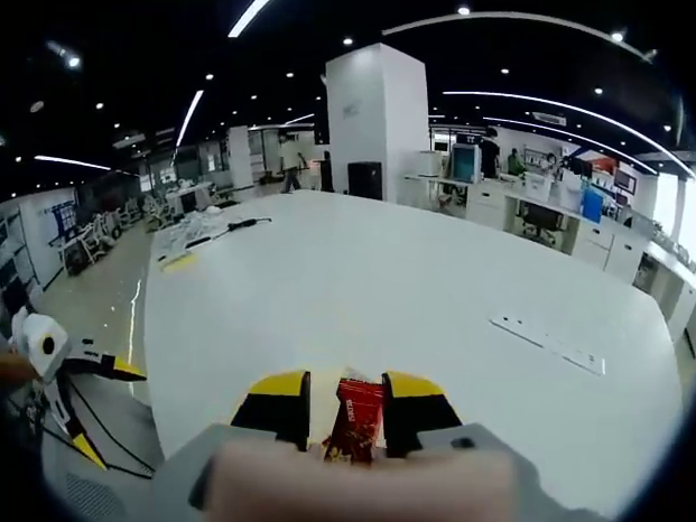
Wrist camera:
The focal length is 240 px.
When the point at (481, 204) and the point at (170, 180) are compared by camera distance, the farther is the point at (170, 180).
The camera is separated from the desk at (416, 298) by 0.48 m.
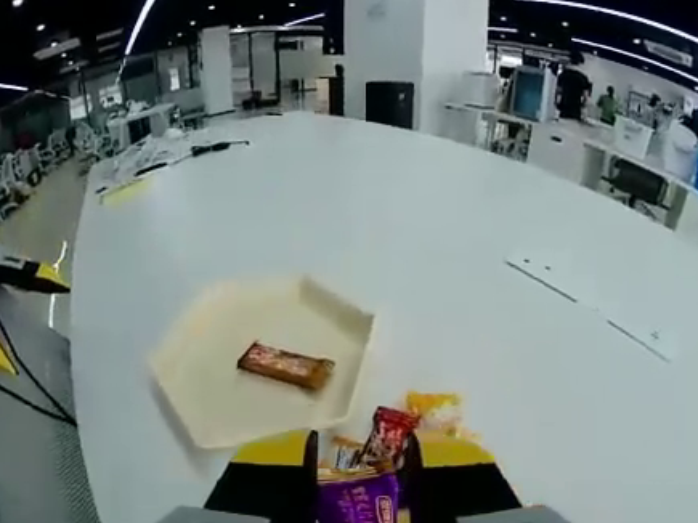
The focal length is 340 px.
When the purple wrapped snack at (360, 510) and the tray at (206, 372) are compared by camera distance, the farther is the tray.
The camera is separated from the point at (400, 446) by 0.23 m.
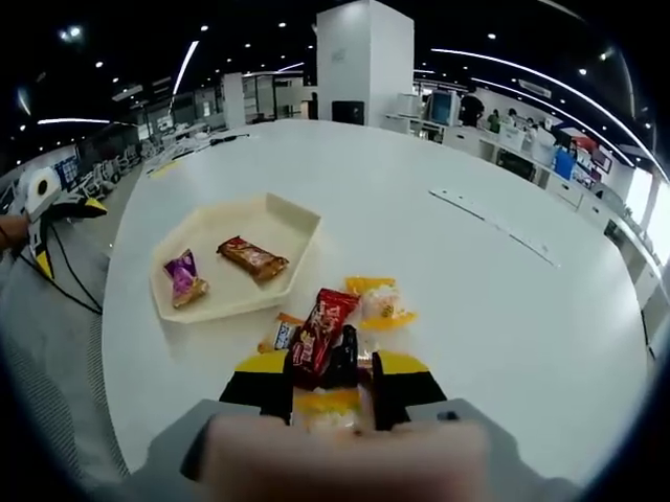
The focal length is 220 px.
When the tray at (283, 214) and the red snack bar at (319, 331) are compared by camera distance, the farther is the tray.
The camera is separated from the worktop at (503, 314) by 0.17 m.
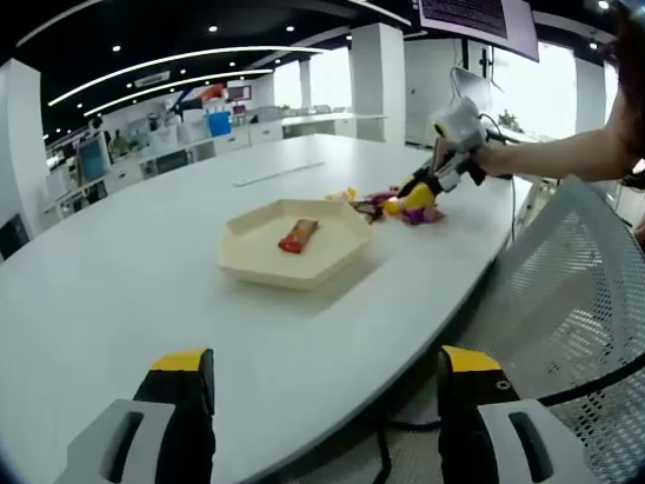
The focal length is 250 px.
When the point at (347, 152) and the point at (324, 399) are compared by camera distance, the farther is the point at (347, 152).
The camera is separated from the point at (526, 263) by 0.23 m.
